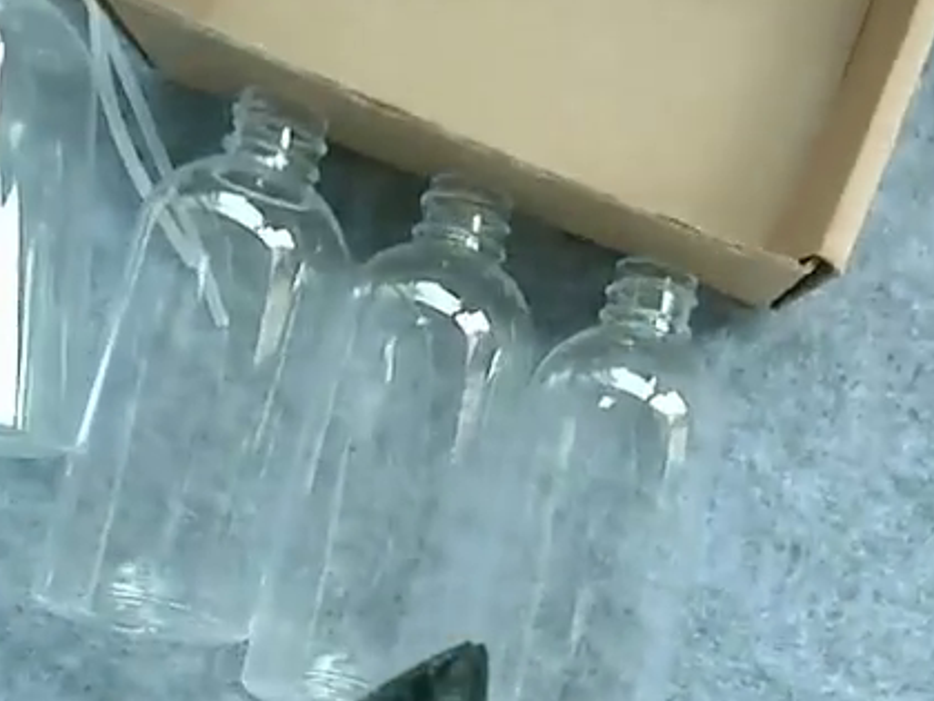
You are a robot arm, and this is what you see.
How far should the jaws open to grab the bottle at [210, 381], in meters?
~0.05 meters.
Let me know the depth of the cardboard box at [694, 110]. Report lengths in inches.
~9 inches.
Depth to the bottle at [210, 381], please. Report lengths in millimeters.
~222 millimeters.
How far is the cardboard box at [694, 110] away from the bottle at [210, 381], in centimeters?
~13 centimeters.
